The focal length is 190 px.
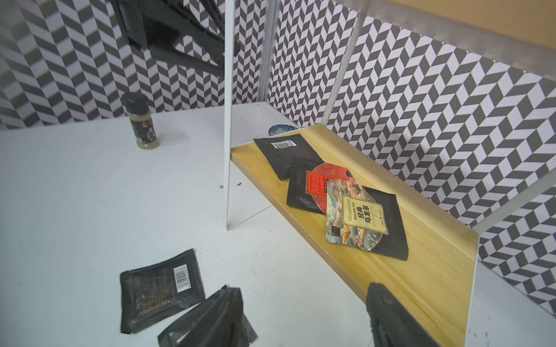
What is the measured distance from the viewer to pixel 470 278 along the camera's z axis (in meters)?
0.199

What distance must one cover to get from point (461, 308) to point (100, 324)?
381 mm

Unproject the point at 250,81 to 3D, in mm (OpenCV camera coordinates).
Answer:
(-150, -353, 734)

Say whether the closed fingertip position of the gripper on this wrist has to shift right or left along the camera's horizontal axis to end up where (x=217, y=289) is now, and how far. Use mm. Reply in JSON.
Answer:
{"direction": "left", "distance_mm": 111}

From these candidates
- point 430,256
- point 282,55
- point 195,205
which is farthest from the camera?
point 282,55

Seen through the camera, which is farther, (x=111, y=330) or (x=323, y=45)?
(x=323, y=45)

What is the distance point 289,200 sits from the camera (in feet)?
0.676

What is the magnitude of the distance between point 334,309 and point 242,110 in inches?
25.57

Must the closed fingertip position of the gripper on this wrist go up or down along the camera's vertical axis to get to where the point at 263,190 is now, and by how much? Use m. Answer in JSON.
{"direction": "up", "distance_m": 0.041}

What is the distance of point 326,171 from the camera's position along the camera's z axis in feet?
0.823

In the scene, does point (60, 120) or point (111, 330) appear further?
point (60, 120)

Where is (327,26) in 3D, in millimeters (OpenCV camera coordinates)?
(101, -401, 538)

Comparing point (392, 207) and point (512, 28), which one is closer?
point (512, 28)

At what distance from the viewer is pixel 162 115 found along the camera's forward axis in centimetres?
55.8

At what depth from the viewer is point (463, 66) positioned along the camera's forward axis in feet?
1.270

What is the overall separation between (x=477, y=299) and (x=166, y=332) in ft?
1.854

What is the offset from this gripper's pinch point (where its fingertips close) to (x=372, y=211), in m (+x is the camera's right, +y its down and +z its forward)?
(0.085, -0.019, 0.120)

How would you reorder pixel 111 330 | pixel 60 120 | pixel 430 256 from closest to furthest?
pixel 430 256 → pixel 111 330 → pixel 60 120

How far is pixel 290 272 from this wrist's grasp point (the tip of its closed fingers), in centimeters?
25.5

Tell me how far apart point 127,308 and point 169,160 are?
0.922 ft

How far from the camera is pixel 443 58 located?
0.403m

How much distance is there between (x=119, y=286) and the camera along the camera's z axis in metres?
0.255

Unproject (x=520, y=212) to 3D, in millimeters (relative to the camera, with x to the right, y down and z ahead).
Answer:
(471, 59, 395)

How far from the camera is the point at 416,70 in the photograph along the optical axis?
1.440 feet

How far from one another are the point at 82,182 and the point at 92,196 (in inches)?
1.63

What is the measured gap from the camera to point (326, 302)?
1.030ft

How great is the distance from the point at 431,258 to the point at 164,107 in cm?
69.5
